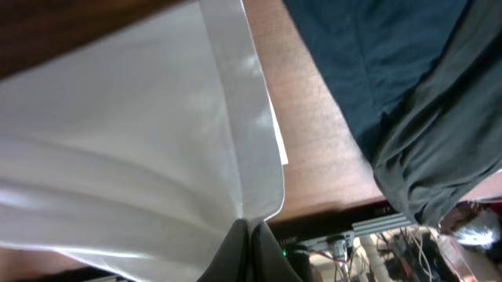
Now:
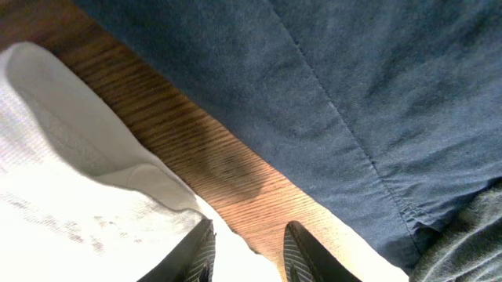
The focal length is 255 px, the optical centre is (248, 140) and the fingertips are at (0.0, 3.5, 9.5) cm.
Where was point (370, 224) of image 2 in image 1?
[356, 110]
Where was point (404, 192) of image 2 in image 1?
[377, 83]
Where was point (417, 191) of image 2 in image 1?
[384, 84]
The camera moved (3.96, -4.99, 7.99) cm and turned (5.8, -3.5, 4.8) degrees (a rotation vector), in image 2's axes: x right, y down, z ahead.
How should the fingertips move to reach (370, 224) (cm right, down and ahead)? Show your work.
Same point in image 1: (356, 110)
Lens distortion: small
Without the rotation = (356, 110) rotated by (-5.8, 3.5, -4.8) degrees = (372, 126)
Parallax in y = 126 − 224 = -98 px
Pixels from centre = 126 − 140 = -14 px
Depth = (focal length × move down − pixels from centre × move ahead) / parallax = (255 × (-4.99) − (-14) × 7.99) / (-98) = (-1272.45 − (-111.86)) / (-98) = -1160.59 / (-98) = 11.8 cm
Right of the camera = (x − centre x) × depth / focal length = (370 − 248) × 11.8 / 255 = 5.6 cm
Down from the camera = (y − centre y) × depth / focal length = (224 − 140) × 11.8 / 255 = 3.9 cm
Offset = (right, down, depth) − fingertips = (5.6, 3.9, 11.8) − (0.0, 3.5, 9.5) = (5.6, 0.4, 2.3) cm
If I closed now, would that point be between the fingertips? no
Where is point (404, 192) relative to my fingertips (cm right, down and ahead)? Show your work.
Same point in image 1: (377, 83)
Lens distortion: small
Without the rotation = (377, 83) rotated by (-5.8, 3.5, -4.8) degrees = (390, 97)
Parallax in y = 97 − 192 = -95 px
Pixels from centre = 97 − 140 = -43 px
Depth = (focal length × move down − pixels from centre × move ahead) / parallax = (255 × (-4.99) − (-43) × 7.99) / (-95) = (-1272.45 − (-343.57)) / (-95) = -928.88 / (-95) = 9.8 cm
Right of the camera = (x − centre x) × depth / focal length = (404 − 248) × 9.8 / 255 = 6.0 cm
Down from the camera = (y − centre y) × depth / focal length = (192 − 140) × 9.8 / 255 = 2.0 cm
Offset = (right, down, depth) − fingertips = (6.0, 2.0, 9.8) − (0.0, 3.5, 9.5) = (6.0, -1.5, 0.3) cm
If I closed now, would that point be between the fingertips? no
